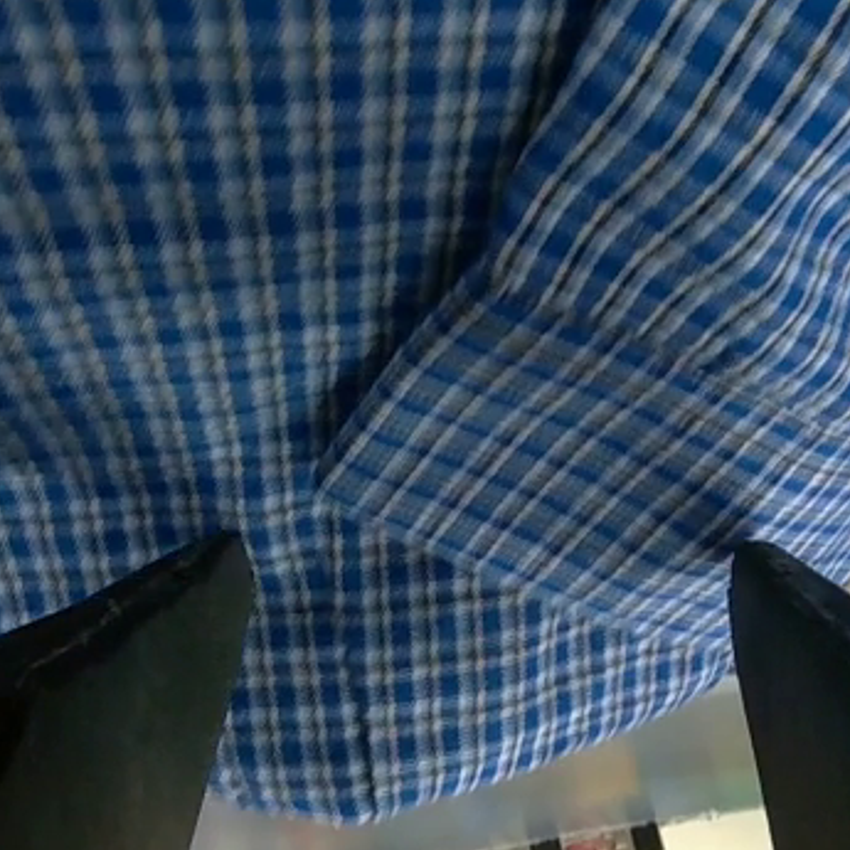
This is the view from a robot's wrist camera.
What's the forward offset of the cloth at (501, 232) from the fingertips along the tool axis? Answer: around 5 millimeters
